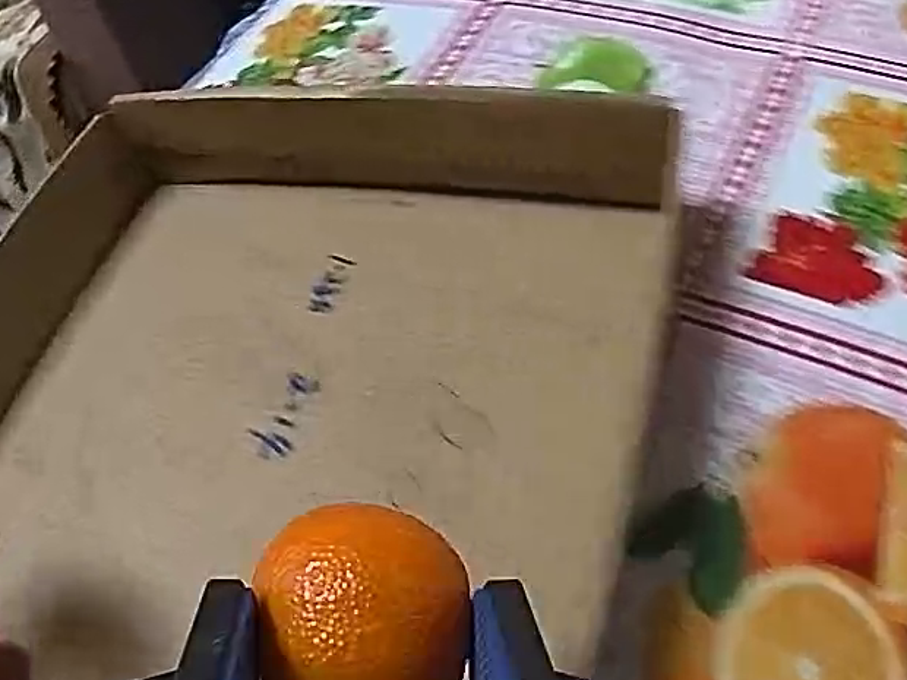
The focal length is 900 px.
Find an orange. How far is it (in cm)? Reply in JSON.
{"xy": [362, 592], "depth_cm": 11.6}
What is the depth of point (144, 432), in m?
0.26
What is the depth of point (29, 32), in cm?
153.7
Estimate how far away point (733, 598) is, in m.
0.18
